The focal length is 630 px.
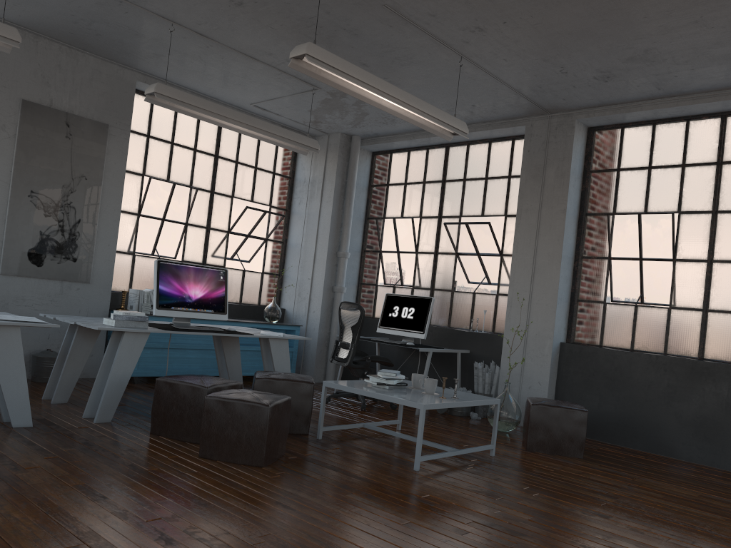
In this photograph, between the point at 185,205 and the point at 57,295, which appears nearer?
the point at 57,295

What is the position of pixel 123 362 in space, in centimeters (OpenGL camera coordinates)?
(-180, -53, -470)

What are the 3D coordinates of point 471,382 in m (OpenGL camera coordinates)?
(1.20, -1.02, -7.13)

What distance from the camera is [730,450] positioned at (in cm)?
537

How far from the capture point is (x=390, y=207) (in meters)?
8.41

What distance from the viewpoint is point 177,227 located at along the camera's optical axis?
755 cm

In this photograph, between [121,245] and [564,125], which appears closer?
[564,125]

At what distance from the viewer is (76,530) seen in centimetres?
260

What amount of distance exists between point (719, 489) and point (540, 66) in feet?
11.9

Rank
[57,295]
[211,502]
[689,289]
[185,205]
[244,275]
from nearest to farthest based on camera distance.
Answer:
1. [211,502]
2. [689,289]
3. [57,295]
4. [185,205]
5. [244,275]

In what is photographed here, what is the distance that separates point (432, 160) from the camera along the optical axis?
8.01m

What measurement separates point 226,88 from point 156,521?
529 cm

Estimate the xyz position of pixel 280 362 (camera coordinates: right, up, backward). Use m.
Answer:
(-0.78, -0.65, -5.82)

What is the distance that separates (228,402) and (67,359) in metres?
2.01

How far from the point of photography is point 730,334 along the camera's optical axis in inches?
220

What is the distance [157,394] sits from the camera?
4408 millimetres

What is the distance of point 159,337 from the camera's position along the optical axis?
21.8 feet

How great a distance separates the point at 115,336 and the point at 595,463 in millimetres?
3884

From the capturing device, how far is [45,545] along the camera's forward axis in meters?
2.44

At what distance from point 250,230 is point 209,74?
7.27ft

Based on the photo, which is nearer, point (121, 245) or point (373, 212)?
point (121, 245)

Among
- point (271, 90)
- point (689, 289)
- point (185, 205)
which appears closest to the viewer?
point (689, 289)

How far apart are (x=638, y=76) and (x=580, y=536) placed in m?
3.99
